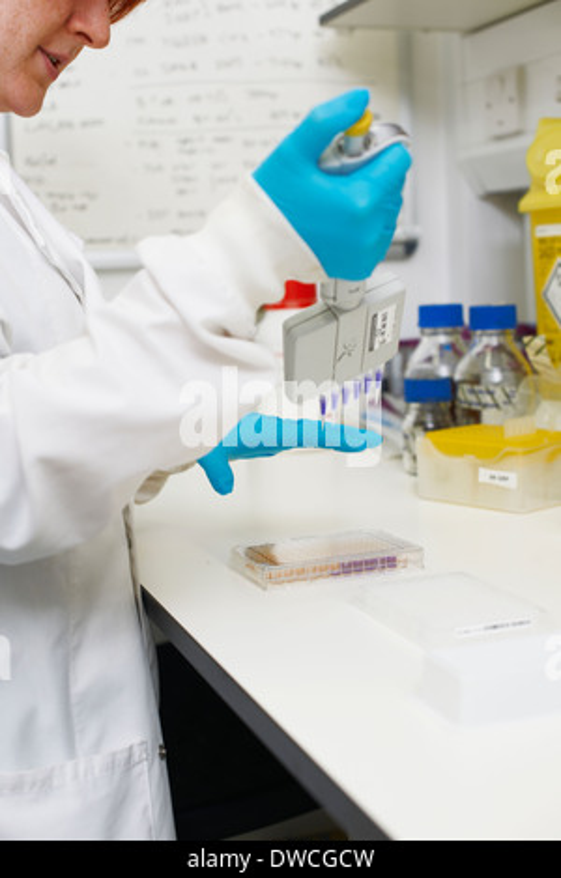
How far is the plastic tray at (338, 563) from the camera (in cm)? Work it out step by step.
Endpoints: (236, 570), (418, 546)
Real size ≈ 20.0 cm
Size in pixels = √((418 - 236)² + (570 - 546)²) = 184 px
Focal length ≈ 930 px
Distance = focal length × real size / size in pixels = 930 × 20.0 / 184 = 101.1 cm
